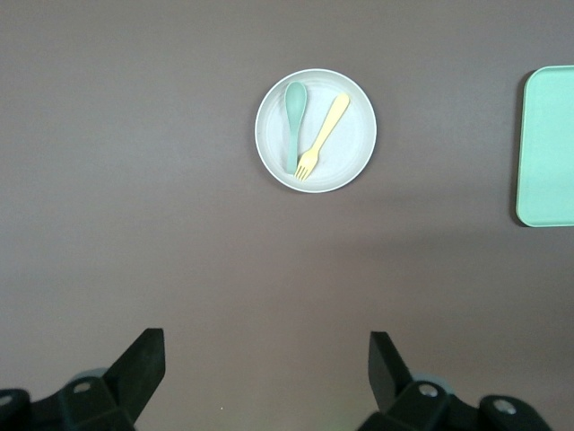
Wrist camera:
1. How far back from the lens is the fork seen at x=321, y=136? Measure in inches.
23.0 in
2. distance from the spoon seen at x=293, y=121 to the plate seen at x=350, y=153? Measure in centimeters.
10.9 cm
